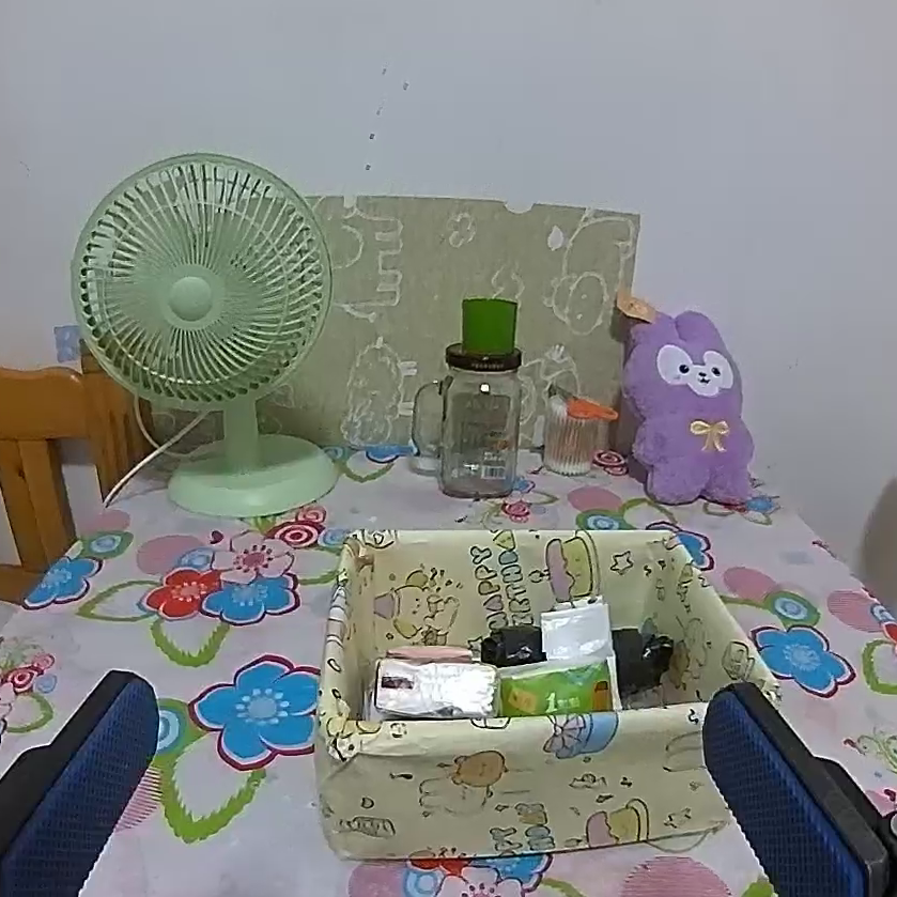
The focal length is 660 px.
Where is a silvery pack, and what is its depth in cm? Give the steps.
Position in the image: (430, 687)
Endpoints: (375, 687), (497, 690)
Apparent size = √((497 − 375)² + (690 − 687)²) = 122 px
Physical size ≈ 5.1 cm
Depth = focal length × physical size / apparent size = 660 × 5.1 / 122 = 27.6 cm
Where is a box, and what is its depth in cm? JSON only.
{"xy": [527, 773], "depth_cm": 24.4}
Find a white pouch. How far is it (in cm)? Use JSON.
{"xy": [576, 630], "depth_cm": 32.2}
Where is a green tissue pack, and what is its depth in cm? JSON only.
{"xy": [553, 687], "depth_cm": 28.9}
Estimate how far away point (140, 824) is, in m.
0.28
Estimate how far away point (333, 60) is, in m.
0.59
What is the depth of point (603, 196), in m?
0.66
